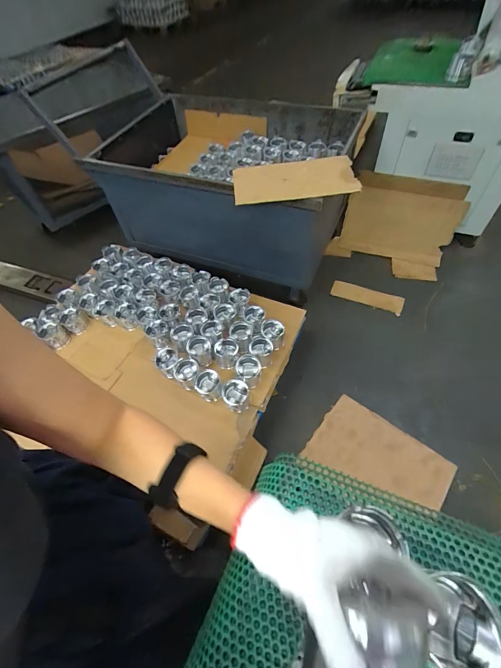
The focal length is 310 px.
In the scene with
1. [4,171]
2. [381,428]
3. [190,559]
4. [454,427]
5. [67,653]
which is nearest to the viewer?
[67,653]

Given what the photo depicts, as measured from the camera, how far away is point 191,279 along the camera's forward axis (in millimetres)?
1418

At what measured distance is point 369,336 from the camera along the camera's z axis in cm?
172.1

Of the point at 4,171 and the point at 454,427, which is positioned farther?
the point at 4,171

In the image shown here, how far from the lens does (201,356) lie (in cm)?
120.6

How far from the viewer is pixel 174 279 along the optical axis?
4.649ft

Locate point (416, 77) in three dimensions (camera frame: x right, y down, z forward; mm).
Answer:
(989, -1531, 1849)

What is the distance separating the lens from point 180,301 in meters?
1.37

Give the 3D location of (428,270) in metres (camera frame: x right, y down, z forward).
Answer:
(1.028, -0.367, 1.792)

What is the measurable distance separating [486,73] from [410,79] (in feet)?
2.00

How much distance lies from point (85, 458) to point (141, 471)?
0.06 metres

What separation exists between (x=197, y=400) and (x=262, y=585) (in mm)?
790

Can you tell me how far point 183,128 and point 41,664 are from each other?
2.18 meters

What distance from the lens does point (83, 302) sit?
1.39m

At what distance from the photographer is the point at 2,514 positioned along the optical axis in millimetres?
192

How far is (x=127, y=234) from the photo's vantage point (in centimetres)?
170.7

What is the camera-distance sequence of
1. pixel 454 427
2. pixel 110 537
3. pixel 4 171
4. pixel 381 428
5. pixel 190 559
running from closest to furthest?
pixel 110 537 → pixel 190 559 → pixel 381 428 → pixel 454 427 → pixel 4 171

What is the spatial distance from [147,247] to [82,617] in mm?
1633

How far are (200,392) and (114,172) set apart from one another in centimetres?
106.3

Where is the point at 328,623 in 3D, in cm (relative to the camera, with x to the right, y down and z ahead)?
(5.6, 20.8, 22.3)

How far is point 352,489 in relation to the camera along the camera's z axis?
487mm

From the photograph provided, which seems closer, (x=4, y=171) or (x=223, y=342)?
(x=223, y=342)

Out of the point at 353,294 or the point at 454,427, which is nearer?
the point at 454,427
